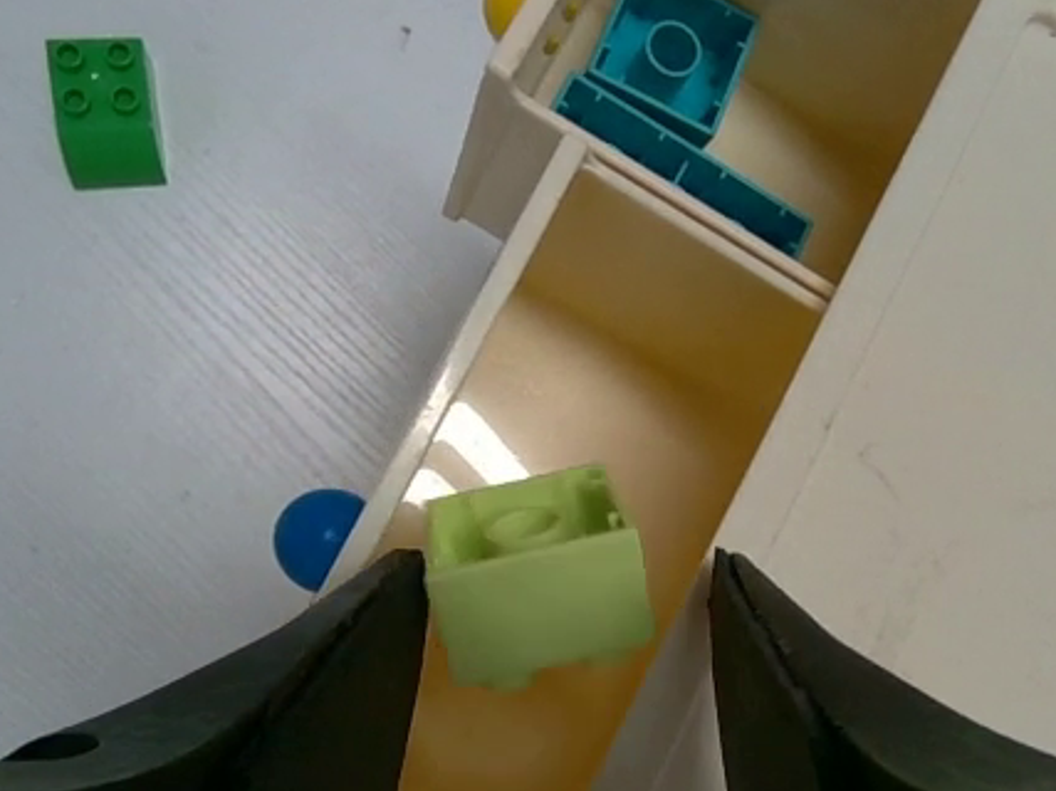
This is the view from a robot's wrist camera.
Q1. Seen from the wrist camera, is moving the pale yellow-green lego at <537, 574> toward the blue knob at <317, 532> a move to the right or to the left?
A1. left

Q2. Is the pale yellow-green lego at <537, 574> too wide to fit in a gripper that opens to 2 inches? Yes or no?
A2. no

